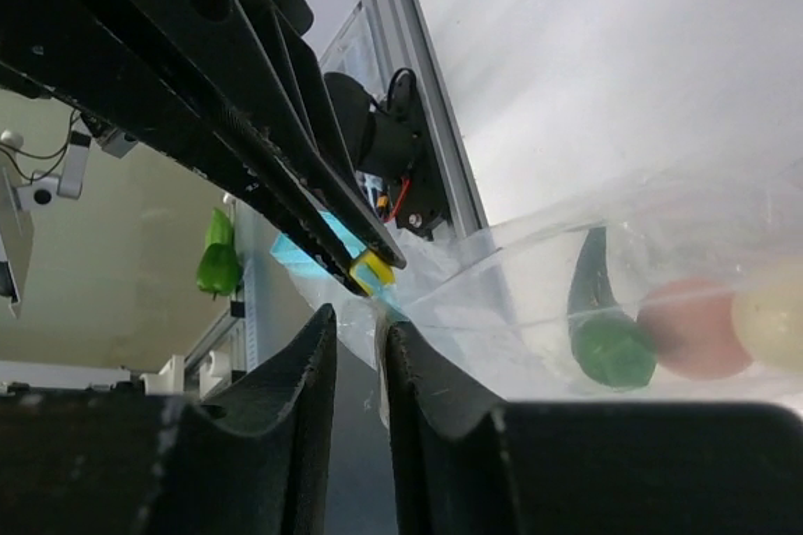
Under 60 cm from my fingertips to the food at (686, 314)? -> yes
